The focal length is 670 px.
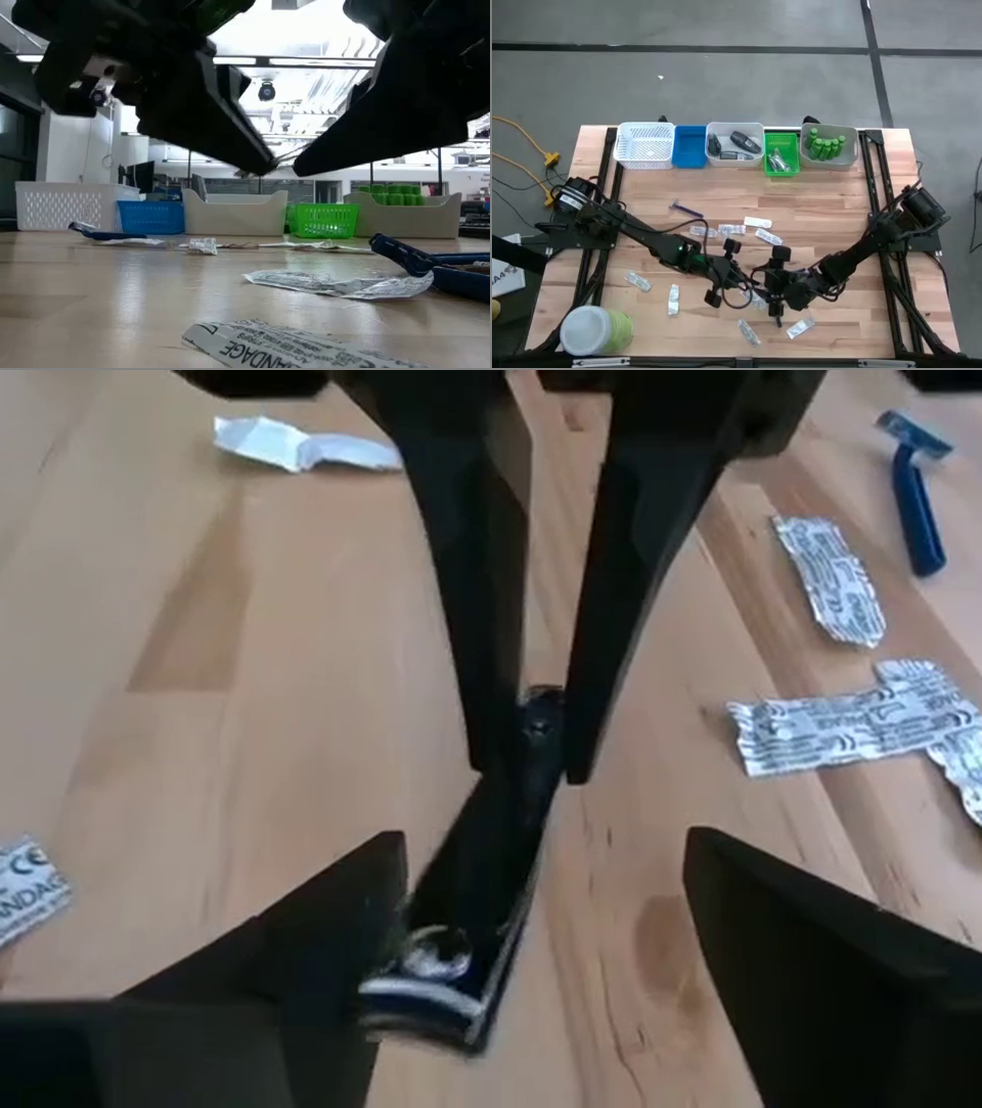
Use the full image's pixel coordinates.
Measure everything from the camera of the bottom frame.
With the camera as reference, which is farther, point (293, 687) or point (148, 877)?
point (293, 687)

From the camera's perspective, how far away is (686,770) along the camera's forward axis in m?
0.206

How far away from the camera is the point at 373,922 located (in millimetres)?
82

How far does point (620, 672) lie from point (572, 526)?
0.607ft

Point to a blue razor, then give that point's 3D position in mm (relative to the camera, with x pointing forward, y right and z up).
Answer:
(915, 490), at (314, 203, 119)

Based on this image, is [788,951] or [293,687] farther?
[293,687]

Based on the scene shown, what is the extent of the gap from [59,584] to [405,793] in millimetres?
144

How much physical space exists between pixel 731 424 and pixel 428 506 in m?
0.049

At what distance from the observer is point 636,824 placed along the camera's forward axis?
0.191m

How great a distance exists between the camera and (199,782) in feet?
0.600

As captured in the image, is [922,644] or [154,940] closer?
[154,940]

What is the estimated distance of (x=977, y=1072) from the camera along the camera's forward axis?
51 mm

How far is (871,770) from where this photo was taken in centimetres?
21.4

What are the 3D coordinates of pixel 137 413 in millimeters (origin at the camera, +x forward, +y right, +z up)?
(295, -158, 145)

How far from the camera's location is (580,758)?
11.5 cm

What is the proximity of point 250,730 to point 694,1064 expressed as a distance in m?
0.148

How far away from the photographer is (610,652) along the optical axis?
110mm

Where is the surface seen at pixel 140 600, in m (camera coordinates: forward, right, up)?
(0.224, -0.119, 0.047)
